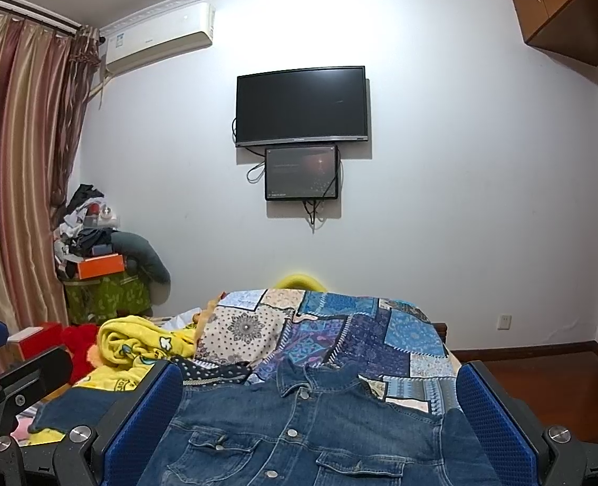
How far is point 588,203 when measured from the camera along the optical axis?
1.443 metres

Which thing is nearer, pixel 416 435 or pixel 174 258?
pixel 416 435

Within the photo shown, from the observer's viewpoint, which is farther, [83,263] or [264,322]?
[83,263]

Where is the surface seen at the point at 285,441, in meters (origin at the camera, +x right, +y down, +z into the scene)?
(-0.025, 0.320, 0.457)

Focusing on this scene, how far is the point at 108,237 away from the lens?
1.651 m

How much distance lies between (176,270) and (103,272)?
0.508 m

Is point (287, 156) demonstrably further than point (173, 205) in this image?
No

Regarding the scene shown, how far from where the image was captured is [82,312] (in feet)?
5.290

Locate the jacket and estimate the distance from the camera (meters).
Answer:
(301, 474), 0.387 meters

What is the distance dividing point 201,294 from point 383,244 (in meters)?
1.134

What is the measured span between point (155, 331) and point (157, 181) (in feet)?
4.502

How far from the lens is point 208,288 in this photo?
194.9 centimetres

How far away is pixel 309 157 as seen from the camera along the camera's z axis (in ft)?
5.484

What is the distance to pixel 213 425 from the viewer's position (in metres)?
0.512

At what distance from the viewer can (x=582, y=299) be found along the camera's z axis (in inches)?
59.48

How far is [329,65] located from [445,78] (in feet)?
2.182

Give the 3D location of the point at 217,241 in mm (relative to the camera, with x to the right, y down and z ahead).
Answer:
(-484, -16, 1903)

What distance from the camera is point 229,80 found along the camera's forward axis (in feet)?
5.831
